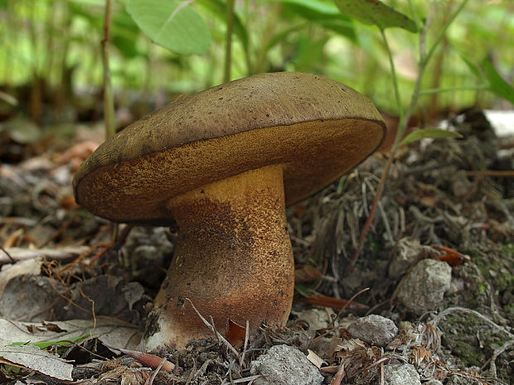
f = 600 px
What depth would a depth sensor at the camera report for the gray rock at (x=424, y=286)? Report lengths in inches.
The z-distance from the camera to the gray rock at (x=424, y=286) is 8.1 inches.
Sanity check: how long is the mushroom at (x=230, y=191) really? Report lengths in inches.
Tip to tip, the mushroom at (x=230, y=191) measures about 4.1 inches.
Next: the mushroom cap at (x=230, y=144) or the mushroom at (x=230, y=191), which is closer to the camera?
Out of the mushroom cap at (x=230, y=144) and the mushroom at (x=230, y=191), closest to the camera is the mushroom cap.
How long is the mushroom cap at (x=230, y=144) in reality? Report lengths in inches.
The object referred to as the mushroom cap at (x=230, y=144) is roughly 3.7 inches long.
how far away is the green leaf at (x=429, y=134) from the camera in this shot
Report lengths in inches.
The green leaf at (x=429, y=134) appears at a camera distance of 8.4 inches.
